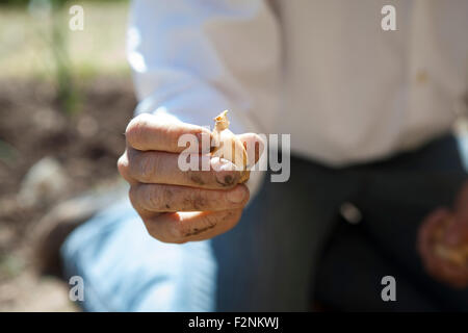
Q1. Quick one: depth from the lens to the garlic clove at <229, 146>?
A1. 50.1 cm

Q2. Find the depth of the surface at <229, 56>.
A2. 68.1 cm

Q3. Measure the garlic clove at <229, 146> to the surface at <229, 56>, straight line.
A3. 19.7 cm

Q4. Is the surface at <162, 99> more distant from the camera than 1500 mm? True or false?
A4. False

